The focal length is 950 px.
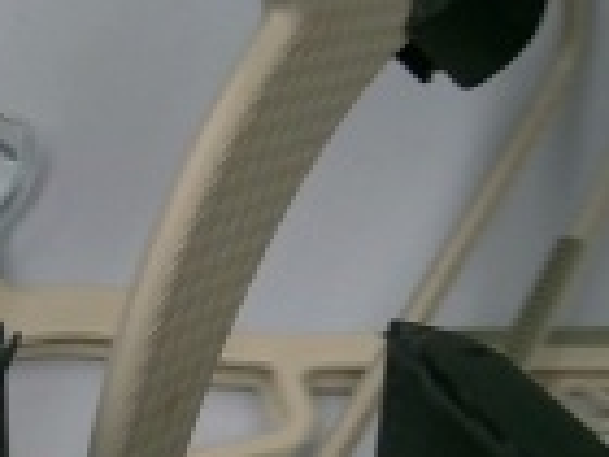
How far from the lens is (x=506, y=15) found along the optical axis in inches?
4.77

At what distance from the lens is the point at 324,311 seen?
279mm

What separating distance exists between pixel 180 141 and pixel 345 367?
0.103m

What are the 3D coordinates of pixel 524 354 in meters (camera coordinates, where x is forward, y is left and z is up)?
(0.268, -0.057, -0.034)

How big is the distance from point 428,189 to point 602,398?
0.268ft

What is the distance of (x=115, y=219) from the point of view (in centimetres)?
29.8

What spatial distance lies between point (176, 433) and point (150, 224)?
0.215m

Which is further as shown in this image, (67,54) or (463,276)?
(67,54)

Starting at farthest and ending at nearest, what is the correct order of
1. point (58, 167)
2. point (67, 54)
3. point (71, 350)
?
point (67, 54) > point (58, 167) > point (71, 350)

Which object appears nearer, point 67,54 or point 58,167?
point 58,167

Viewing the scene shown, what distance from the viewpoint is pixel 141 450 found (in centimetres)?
8.3

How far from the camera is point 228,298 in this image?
0.090 metres

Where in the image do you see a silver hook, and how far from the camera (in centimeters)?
[23,171], 31.0 centimeters

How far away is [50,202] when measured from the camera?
30.2 cm

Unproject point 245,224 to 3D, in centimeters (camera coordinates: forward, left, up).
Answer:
(8.9, 0.6, 0.0)

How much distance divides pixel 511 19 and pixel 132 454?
0.071 m

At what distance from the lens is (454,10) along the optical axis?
112 millimetres

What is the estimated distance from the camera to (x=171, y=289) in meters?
0.082
